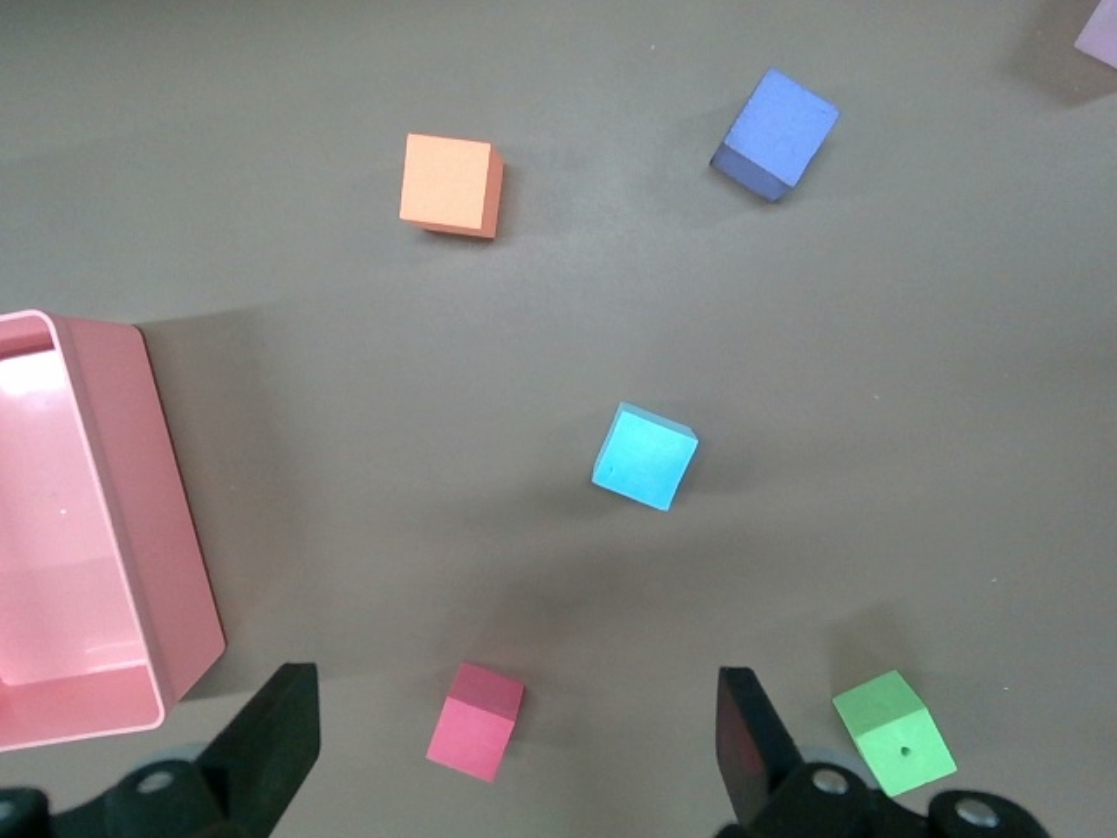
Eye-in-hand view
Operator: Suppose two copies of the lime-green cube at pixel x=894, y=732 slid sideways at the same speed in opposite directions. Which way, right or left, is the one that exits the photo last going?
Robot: Left
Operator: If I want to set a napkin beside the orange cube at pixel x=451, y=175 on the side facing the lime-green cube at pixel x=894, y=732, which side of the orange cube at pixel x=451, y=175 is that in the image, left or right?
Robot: Right
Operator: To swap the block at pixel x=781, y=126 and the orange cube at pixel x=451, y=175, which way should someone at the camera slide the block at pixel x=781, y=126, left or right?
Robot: Left
